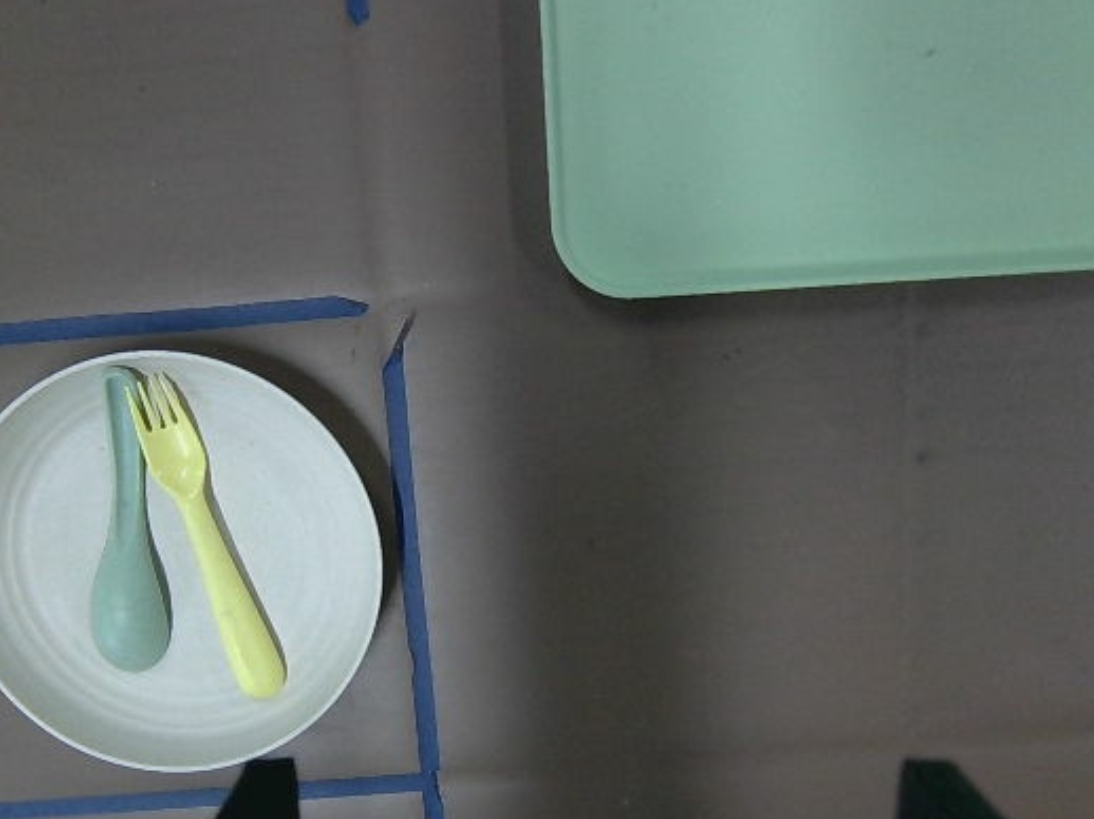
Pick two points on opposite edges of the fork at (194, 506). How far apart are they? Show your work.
True span ≈ 16.0 cm
Opposite edges: (147, 381), (265, 695)
Apparent span = √((265 - 147)² + (695 - 381)²) = 335 px
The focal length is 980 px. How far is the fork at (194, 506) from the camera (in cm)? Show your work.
Distance from the camera = focal length · true span / apparent span = 980 · 16.0 / 335 = 46.8 cm
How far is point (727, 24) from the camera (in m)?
0.423
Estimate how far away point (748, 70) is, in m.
0.427
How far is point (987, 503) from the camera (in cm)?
46.5
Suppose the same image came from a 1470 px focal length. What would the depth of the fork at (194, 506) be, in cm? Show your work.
Distance from the camera = focal length · true span / apparent span = 1470 · 16.0 / 335 = 70.2 cm
